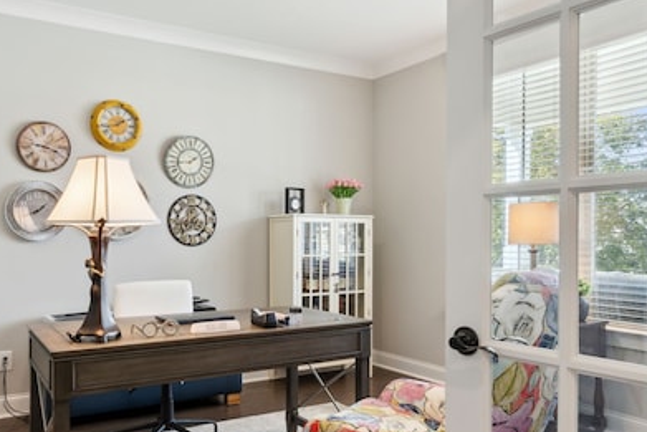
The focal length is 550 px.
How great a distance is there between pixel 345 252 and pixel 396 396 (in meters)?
2.41

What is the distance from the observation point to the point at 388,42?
4647mm

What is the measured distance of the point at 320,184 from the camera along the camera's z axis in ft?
16.4

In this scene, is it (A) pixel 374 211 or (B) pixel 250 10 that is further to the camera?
(A) pixel 374 211

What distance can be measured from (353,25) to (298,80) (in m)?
0.81

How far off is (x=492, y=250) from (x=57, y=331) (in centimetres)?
187

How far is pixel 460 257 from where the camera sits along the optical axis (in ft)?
4.01

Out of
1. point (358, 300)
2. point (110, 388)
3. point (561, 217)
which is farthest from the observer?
point (358, 300)

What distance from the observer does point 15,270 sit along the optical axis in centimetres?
357

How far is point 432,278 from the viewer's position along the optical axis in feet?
15.1

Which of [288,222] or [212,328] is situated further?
[288,222]

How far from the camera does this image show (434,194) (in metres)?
4.63

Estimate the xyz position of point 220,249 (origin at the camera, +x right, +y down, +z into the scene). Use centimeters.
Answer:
(-84, 27, 443)

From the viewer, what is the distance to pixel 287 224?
4441mm

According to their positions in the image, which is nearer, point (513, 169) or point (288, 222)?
point (513, 169)

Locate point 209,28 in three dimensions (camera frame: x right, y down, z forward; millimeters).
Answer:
(-876, -1415, 4266)

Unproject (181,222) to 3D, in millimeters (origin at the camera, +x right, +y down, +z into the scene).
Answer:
(-1110, 55, 4240)

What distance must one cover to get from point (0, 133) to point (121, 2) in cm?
119

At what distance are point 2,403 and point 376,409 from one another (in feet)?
8.94

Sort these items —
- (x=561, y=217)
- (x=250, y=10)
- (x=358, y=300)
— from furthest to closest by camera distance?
(x=358, y=300), (x=250, y=10), (x=561, y=217)

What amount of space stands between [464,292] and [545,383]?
0.24m

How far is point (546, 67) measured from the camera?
1.11 meters

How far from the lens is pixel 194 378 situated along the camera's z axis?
86.2 inches
